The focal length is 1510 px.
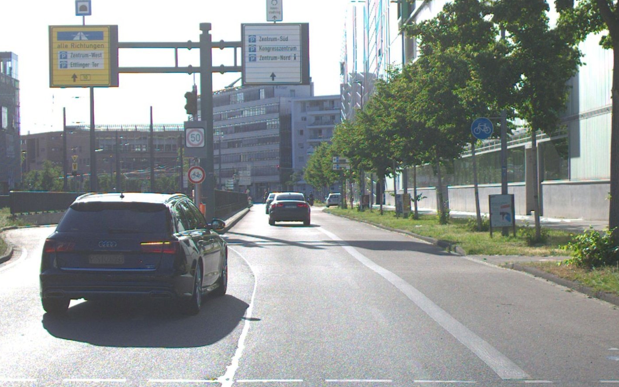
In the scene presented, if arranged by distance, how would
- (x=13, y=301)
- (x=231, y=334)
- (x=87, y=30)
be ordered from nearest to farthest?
1. (x=231, y=334)
2. (x=13, y=301)
3. (x=87, y=30)

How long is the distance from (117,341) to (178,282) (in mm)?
1417

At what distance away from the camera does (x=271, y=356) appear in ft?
46.7

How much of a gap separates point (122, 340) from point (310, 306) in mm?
4876

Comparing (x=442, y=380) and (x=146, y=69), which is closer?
(x=442, y=380)

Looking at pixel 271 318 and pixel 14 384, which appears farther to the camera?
pixel 271 318

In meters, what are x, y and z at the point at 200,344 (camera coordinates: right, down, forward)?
(-1.09, 1.50, 15.13)

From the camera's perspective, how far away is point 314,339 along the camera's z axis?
618 inches

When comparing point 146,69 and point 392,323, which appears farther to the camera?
point 146,69

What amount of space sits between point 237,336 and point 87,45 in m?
41.6

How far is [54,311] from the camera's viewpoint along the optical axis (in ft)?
56.8

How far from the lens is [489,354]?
14.4 m

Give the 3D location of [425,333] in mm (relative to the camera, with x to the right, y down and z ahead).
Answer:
(1254, 1511, 16327)

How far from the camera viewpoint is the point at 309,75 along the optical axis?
56538mm

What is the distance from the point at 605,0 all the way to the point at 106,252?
11.8 metres

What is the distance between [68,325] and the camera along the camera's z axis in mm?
17097

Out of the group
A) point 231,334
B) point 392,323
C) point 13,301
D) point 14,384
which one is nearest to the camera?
point 14,384

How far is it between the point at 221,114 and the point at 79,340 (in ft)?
116

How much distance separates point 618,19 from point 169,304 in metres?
11.0

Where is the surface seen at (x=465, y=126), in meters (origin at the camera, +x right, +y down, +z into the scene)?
(4.73, -2.03, 45.83)

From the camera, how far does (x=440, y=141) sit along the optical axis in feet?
179

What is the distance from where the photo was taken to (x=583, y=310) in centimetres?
1959

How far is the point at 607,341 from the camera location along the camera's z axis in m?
15.7
